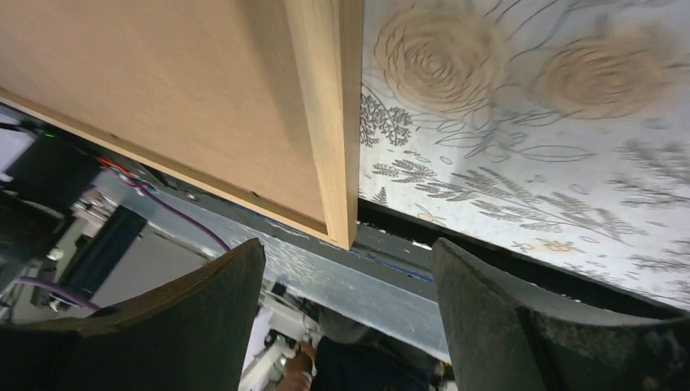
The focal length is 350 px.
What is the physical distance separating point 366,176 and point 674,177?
118 millimetres

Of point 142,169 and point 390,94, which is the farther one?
point 142,169

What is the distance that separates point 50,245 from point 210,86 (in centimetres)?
28.9

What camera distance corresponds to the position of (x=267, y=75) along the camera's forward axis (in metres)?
0.14

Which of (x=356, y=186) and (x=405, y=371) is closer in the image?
(x=356, y=186)

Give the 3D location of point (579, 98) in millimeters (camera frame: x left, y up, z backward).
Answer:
(-62, 27, -94)

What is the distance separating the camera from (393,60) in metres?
0.11

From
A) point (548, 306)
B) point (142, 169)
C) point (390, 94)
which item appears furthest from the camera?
point (142, 169)

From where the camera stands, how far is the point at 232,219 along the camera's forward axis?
390 mm

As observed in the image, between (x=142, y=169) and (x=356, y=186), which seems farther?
(x=142, y=169)

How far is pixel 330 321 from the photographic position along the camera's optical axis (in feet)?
2.76

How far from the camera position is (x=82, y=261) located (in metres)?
0.67

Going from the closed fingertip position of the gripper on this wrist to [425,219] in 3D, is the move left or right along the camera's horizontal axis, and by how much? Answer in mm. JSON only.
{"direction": "right", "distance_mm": 44}

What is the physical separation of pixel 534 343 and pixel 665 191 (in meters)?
0.08

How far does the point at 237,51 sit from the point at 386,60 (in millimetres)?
58

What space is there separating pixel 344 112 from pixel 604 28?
75mm

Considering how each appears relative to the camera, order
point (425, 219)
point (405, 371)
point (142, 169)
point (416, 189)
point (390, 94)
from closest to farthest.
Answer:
point (390, 94), point (416, 189), point (425, 219), point (142, 169), point (405, 371)

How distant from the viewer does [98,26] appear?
0.506ft

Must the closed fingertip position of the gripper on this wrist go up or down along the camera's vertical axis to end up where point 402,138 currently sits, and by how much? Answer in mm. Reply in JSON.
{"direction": "up", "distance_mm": 43}

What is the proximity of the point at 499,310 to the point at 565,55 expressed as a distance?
6.4cm

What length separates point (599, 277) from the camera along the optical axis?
6.75 inches

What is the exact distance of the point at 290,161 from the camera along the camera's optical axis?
0.18m

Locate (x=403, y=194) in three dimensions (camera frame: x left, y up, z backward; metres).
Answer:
(-0.028, 0.003, -0.182)

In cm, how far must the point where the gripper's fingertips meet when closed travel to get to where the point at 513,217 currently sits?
7.6

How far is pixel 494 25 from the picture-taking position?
0.284ft

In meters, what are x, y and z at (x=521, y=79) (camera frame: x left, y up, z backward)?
(-0.048, 0.033, -0.096)

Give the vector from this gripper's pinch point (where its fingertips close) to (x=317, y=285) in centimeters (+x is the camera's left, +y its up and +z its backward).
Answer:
(4.7, -11.6, -40.1)
